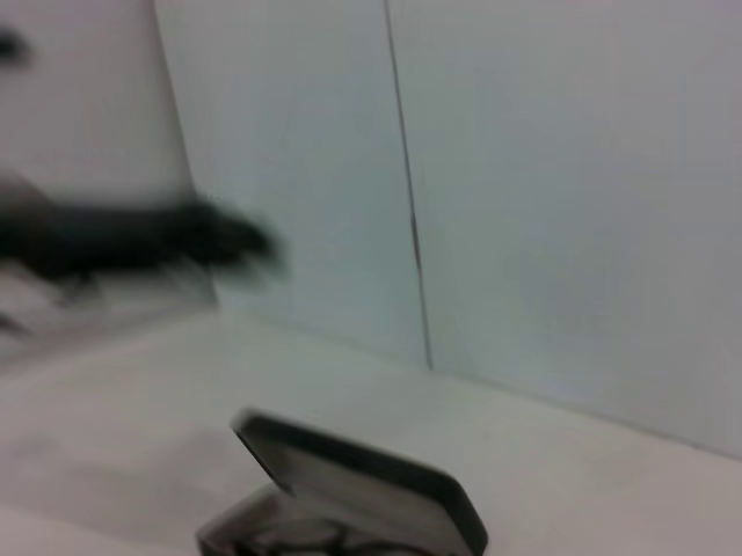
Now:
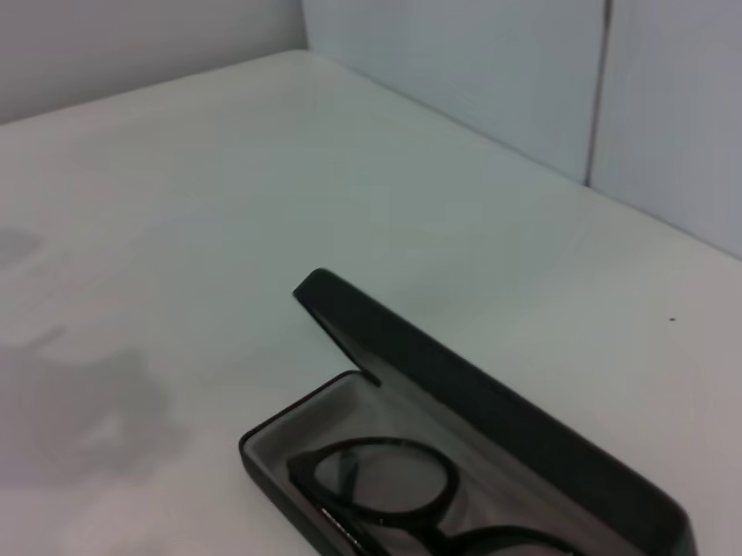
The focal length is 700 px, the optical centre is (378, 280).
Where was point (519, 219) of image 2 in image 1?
[383, 391]
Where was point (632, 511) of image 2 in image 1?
[427, 483]
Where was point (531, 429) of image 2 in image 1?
[374, 456]
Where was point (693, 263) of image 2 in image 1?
[497, 401]
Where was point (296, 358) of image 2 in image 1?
[231, 491]
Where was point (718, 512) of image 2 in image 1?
[510, 527]
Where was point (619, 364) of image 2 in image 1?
[451, 462]
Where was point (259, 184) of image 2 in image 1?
[191, 394]
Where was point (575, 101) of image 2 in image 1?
[408, 309]
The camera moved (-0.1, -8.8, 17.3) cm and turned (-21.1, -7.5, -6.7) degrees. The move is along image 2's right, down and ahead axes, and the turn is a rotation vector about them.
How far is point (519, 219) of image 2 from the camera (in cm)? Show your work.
Same point in image 1: (383, 391)
Lens distortion: small
Without the rotation = (383, 391) rotated by (21.1, 7.5, 6.7) degrees = (479, 135)
Disparity in y = 135 - 219 = -84 px
Pixels from centre = 135 - 280 = -145 px
Depth = (focal length * move down - pixels from centre * move ahead) / disparity = (700 * (-8.8) - (-145) * 17.3) / (-84) = (-6160 - (-2508.5)) / (-84) = -3651.5 / (-84) = 43.5 cm
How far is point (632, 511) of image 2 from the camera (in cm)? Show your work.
Same point in image 1: (427, 483)
Lens distortion: small
Without the rotation = (427, 483) rotated by (21.1, 7.5, 6.7) degrees = (509, 231)
Disparity in y = 231 - 511 = -280 px
Pixels from centre = 231 - 280 = -49 px
Depth = (focal length * move down - pixels from centre * move ahead) / disparity = (700 * (-8.8) - (-49) * 17.3) / (-280) = (-6160 - (-847.7)) / (-280) = -5312.3 / (-280) = 19.0 cm
